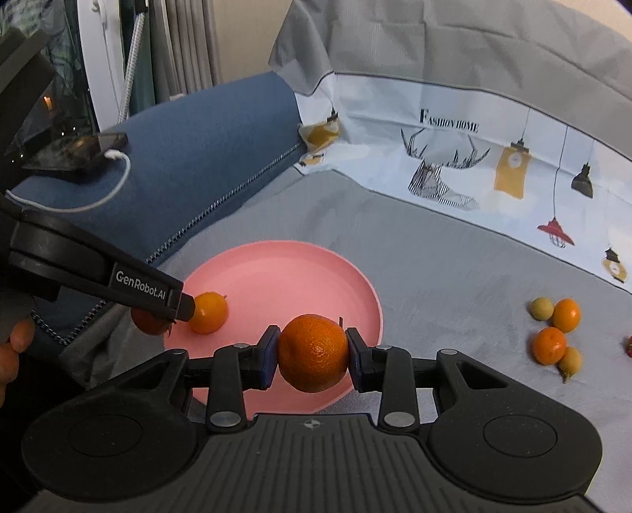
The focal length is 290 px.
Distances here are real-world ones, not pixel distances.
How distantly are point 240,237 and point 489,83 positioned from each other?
48.1cm

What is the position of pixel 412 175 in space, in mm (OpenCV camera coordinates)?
(166, -152, 465)

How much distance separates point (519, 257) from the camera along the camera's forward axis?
1.082ft

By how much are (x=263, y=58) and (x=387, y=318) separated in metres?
0.852

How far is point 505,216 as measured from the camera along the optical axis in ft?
1.283

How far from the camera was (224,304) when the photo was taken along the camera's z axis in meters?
0.260

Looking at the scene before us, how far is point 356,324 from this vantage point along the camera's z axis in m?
0.259

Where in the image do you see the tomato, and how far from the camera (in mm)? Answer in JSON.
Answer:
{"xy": [148, 322], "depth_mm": 166}

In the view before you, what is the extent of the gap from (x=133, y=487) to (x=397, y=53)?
24.00 inches

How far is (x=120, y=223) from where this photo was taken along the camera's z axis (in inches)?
9.48

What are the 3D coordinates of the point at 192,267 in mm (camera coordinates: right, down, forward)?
(-130, 3, 300)

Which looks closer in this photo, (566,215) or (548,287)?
(548,287)

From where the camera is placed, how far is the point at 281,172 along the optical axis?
0.487 meters

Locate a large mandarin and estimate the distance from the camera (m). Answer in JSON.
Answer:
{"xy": [313, 352], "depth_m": 0.114}

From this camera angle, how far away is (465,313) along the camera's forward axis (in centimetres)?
27.4

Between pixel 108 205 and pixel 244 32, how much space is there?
2.680ft

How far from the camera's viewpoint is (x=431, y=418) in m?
0.194

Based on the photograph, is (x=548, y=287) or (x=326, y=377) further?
(x=548, y=287)

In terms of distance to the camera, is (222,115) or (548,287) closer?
(548,287)
